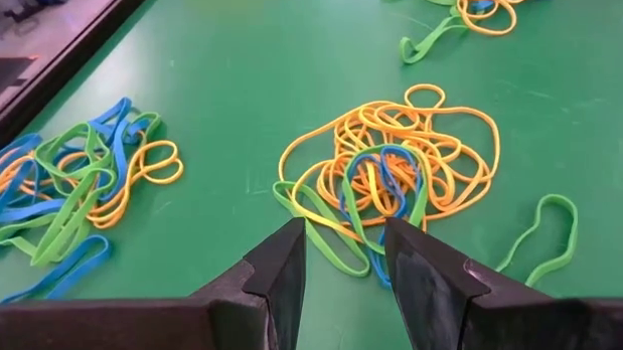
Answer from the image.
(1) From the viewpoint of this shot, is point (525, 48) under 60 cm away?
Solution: yes
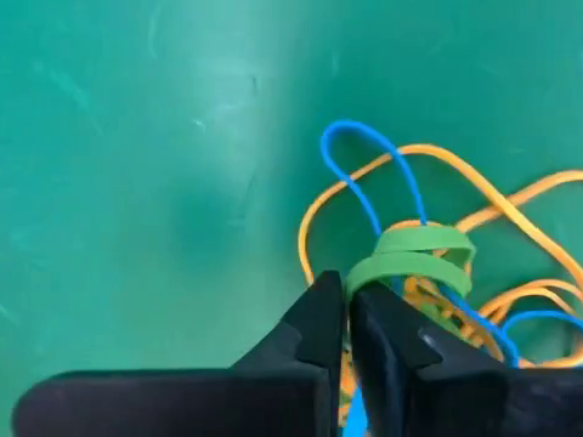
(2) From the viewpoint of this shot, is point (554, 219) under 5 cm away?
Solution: no
